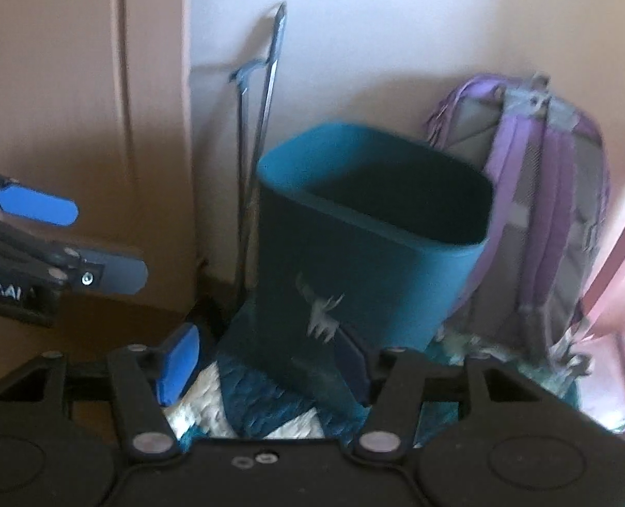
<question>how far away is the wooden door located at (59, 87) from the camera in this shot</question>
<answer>25 in</answer>
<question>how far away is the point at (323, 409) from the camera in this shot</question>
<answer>18 in</answer>
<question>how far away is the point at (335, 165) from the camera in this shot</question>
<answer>20 in</answer>
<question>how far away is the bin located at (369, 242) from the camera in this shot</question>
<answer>12 in</answer>
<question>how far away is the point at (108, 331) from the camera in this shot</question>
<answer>37 in</answer>
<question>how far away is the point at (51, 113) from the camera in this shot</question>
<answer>27 in</answer>
